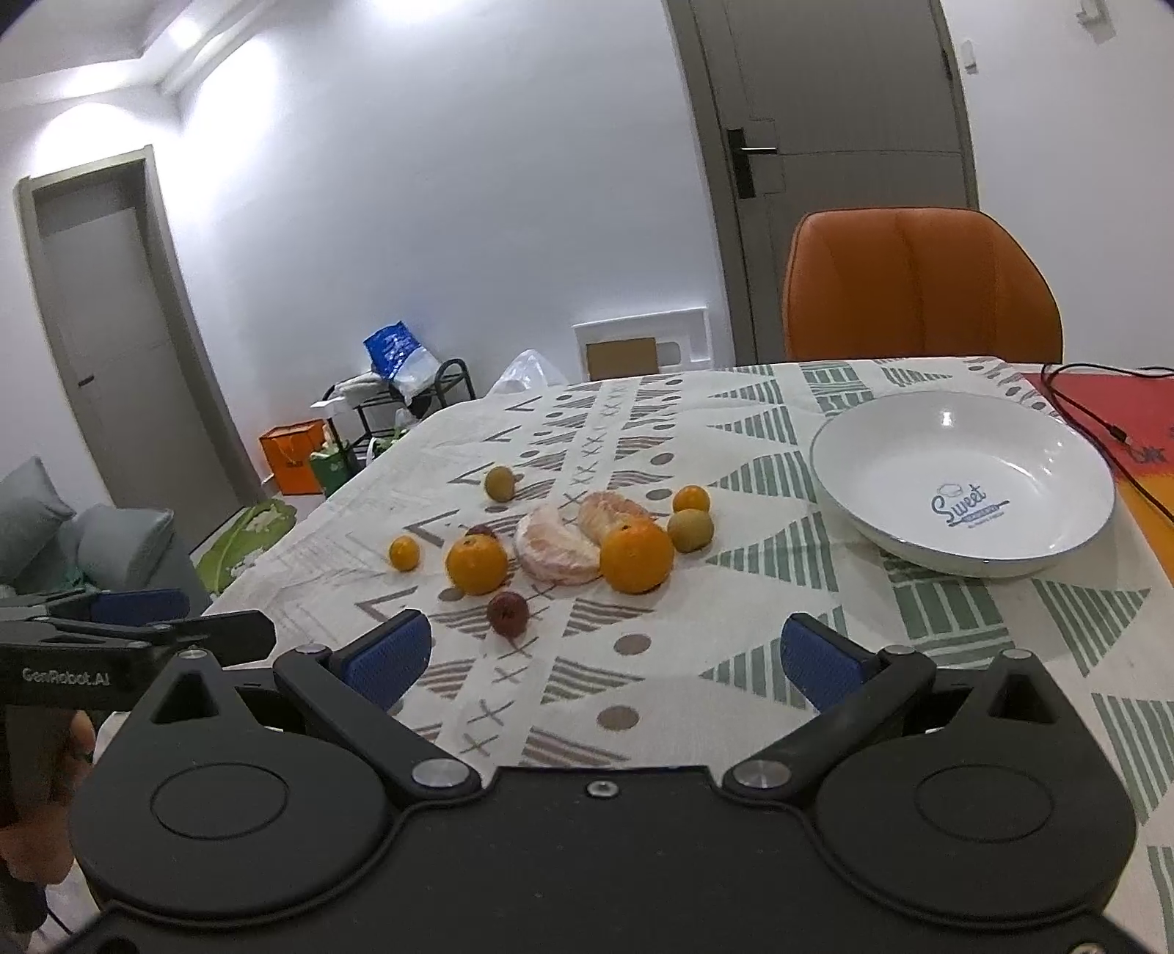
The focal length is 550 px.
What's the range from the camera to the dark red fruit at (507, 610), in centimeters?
about 28.9 cm
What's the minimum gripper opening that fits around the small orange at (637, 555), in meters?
about 0.042 m
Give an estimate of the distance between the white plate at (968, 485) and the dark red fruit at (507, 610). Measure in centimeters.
about 30.4 cm
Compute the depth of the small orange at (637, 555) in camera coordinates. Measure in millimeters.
about 295 mm
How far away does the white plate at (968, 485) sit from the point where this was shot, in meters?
about 0.308 m
